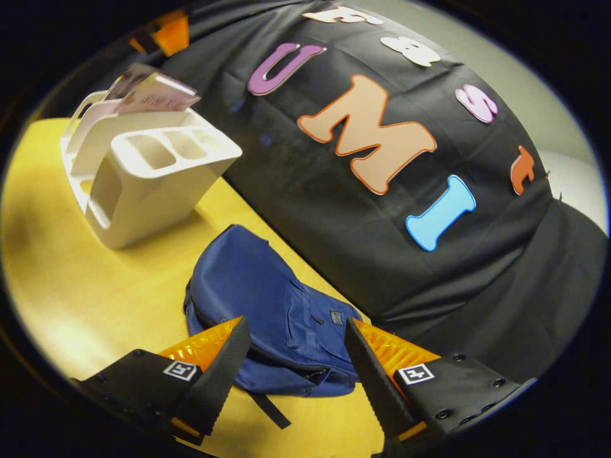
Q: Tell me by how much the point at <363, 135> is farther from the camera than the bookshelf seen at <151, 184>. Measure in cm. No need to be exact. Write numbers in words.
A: Thirty-seven centimetres.
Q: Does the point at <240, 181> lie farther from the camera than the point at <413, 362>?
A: Yes.
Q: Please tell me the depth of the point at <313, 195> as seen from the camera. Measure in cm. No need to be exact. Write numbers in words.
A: Sixty-four centimetres.
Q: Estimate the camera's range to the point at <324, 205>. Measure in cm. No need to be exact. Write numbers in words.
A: Sixty-five centimetres.
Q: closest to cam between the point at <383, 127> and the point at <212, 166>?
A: The point at <212, 166>.
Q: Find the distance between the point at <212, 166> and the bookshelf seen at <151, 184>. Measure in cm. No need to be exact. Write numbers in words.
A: Twelve centimetres.
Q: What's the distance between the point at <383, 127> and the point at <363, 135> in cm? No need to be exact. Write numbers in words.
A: Eight centimetres.
